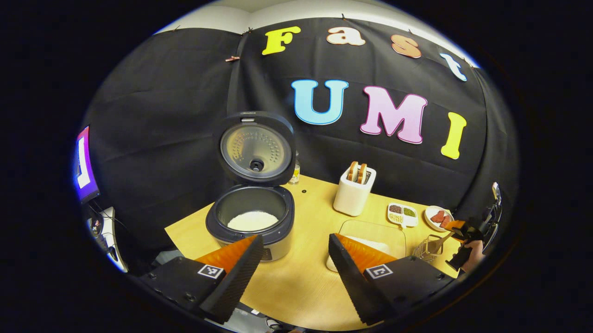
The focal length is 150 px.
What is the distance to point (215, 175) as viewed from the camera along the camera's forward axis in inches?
39.35

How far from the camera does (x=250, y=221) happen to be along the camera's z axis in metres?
0.446

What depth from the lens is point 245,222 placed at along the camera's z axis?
43.9 cm

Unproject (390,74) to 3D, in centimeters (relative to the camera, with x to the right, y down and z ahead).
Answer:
(50.5, -58.1, 50.8)

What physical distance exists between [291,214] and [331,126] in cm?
60.5

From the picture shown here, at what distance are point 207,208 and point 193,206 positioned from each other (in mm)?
465

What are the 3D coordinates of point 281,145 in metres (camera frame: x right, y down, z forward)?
(-0.039, -0.072, 0.387)

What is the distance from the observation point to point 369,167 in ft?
2.463

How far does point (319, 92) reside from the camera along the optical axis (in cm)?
72.7

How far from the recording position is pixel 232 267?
7.6cm

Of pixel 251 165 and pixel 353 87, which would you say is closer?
pixel 251 165

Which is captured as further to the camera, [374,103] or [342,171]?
[342,171]

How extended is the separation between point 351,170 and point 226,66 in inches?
46.94

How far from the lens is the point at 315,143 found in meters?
0.842

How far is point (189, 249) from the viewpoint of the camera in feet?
1.069

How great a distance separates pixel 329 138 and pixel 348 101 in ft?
0.878

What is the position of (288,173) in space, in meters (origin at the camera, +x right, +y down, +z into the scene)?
(-0.024, 0.013, 0.445)

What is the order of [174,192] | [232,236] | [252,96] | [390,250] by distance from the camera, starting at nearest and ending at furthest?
[232,236] → [390,250] → [174,192] → [252,96]

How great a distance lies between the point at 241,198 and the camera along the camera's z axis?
1.500ft

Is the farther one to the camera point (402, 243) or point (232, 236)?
point (402, 243)

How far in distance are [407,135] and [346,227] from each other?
0.616 m

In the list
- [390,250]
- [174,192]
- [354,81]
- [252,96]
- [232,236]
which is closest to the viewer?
[232,236]

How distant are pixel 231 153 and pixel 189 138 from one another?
0.610 m
